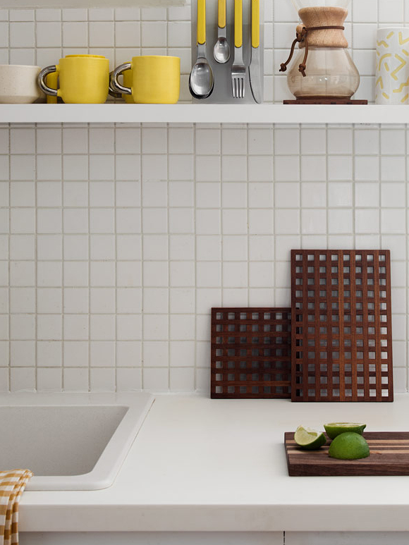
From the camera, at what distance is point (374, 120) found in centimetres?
137

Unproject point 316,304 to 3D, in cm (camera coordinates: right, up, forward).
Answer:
(23, -6, 155)

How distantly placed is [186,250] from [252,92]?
1.16 ft

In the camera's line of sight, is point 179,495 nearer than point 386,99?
Yes

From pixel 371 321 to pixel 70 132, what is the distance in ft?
2.42

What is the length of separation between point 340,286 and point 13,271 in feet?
2.24

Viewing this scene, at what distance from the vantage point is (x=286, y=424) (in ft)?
4.61

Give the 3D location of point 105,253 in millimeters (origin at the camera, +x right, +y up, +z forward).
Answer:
(-206, 40, 1604)

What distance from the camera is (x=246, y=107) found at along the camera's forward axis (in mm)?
1366

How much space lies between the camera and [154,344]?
1611 millimetres

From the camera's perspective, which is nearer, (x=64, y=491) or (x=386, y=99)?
(x=64, y=491)

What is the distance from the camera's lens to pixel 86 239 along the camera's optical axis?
160 centimetres

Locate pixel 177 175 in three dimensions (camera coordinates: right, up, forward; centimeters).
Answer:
(-6, 20, 159)

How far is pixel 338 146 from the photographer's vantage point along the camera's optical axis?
1577 mm

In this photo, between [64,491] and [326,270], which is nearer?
[64,491]

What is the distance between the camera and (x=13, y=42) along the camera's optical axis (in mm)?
1575

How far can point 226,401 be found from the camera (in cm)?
157

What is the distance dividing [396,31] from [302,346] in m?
0.66

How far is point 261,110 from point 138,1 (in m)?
0.39

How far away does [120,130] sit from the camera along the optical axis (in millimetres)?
1585

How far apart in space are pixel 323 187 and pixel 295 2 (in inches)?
14.8
